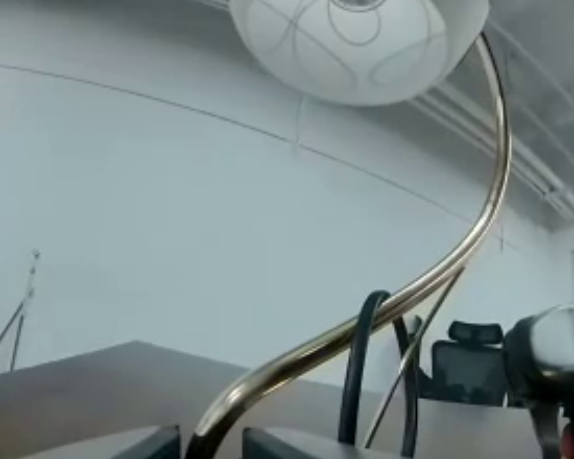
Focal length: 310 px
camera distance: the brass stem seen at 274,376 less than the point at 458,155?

Yes

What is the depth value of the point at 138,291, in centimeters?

I'd say 162.6 cm.

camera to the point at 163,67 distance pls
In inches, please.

It's 77.0 in away.

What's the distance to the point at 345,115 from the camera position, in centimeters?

I'd estimate 250.4 cm.

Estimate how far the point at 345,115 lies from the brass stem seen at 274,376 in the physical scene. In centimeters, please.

Around 262.2 cm.

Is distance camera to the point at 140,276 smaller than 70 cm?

No

